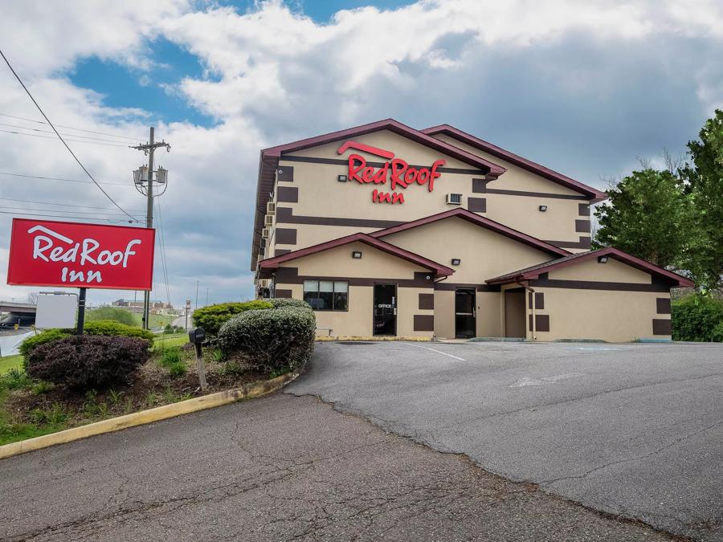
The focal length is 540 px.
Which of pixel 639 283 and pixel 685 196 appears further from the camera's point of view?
pixel 685 196

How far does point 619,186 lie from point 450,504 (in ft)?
114

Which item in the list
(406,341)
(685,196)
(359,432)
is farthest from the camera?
(685,196)

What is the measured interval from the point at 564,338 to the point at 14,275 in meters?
18.4

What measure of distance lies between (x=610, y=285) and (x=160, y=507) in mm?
20409

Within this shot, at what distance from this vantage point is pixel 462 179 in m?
25.7

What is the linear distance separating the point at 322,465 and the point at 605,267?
1892 cm

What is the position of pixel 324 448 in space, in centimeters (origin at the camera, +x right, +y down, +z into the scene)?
(-43, 211, 639)

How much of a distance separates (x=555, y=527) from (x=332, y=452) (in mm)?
2733

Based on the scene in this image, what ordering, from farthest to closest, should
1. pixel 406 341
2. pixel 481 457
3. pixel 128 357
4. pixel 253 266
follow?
pixel 253 266 → pixel 406 341 → pixel 128 357 → pixel 481 457

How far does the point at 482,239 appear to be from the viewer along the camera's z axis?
23.8 meters

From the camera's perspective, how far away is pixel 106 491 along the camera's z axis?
5.84m

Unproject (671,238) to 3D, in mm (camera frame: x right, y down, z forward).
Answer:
(17972, -1911, 31188)

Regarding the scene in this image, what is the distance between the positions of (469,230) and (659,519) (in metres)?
19.9

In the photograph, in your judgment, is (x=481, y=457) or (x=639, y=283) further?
(x=639, y=283)

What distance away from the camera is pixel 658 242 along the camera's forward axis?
3158 cm

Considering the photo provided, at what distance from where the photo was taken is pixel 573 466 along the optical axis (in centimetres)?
536

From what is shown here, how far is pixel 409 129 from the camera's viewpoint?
81.4 ft

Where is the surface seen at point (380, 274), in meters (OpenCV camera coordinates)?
(0.72, 0.12, 20.61)

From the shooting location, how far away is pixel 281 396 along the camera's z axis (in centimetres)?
935

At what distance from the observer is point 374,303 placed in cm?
2053

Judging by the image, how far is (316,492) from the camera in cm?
509

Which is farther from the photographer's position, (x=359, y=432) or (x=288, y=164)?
(x=288, y=164)
